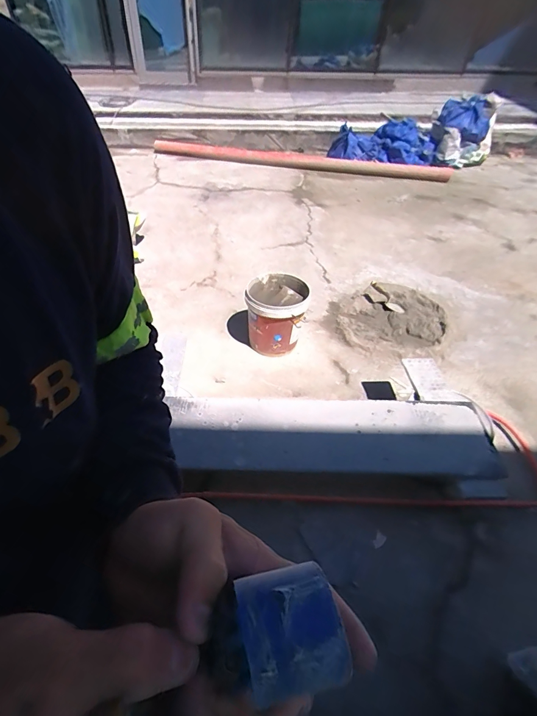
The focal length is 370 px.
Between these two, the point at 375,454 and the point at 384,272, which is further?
the point at 384,272

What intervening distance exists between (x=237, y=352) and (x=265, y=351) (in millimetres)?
144

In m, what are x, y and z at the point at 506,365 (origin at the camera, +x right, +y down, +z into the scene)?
(1.109, 0.035, 1.824)

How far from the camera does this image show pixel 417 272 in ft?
7.863

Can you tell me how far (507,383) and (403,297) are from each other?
0.691 metres

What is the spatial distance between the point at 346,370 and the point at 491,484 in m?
0.793

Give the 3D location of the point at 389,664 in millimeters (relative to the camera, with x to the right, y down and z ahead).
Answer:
(329, 843, 1010)

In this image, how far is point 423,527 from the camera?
1281 millimetres

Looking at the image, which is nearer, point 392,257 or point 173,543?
point 173,543

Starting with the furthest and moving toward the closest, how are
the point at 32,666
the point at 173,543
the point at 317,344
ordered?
the point at 317,344 → the point at 173,543 → the point at 32,666

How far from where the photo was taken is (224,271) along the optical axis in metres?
2.299

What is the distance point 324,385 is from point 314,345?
27.2 cm

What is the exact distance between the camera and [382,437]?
1.233 m

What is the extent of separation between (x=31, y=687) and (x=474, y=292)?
2.548m

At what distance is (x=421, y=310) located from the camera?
2099 millimetres

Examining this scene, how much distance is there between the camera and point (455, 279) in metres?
2.312

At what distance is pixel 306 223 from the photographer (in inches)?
110.66

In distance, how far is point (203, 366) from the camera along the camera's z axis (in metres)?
1.771

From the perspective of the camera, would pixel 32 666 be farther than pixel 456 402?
No

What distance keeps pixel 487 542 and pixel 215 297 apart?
168.1 centimetres

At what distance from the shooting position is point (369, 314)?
6.829 ft

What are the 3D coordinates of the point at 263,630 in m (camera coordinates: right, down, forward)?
(-0.002, 0.114, 0.150)

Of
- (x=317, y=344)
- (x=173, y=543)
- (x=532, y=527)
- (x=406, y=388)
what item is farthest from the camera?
(x=317, y=344)
